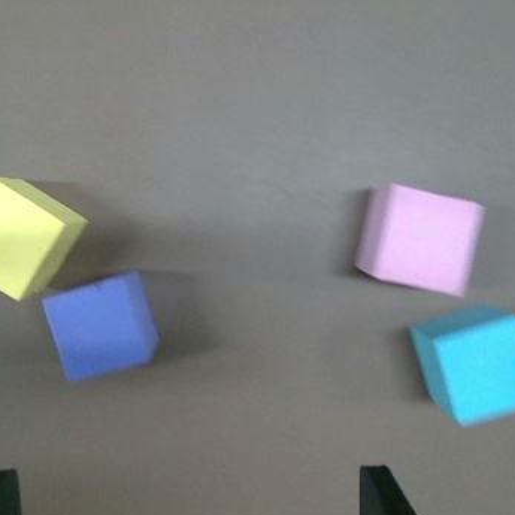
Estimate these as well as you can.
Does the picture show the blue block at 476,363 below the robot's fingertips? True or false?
False.

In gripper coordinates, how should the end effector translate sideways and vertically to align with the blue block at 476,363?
Right: 7.1 in / down: 1.3 in.

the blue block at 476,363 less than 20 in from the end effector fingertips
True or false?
True.

